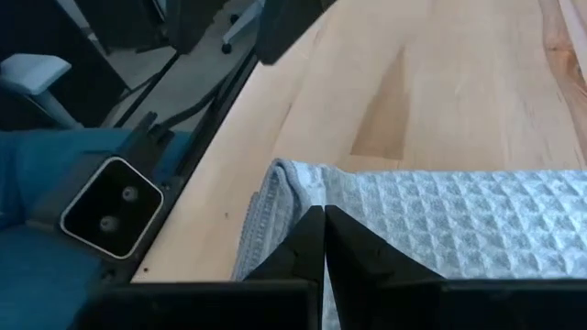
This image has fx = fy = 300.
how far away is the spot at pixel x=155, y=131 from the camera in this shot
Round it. 0.18 meters
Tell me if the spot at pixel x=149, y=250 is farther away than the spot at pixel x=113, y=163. yes
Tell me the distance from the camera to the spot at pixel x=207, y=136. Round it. 0.21 meters
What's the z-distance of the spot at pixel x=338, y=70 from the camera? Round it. 0.23 meters
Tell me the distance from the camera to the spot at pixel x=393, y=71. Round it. 0.22 meters
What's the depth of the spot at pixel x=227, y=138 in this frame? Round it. 0.21 meters
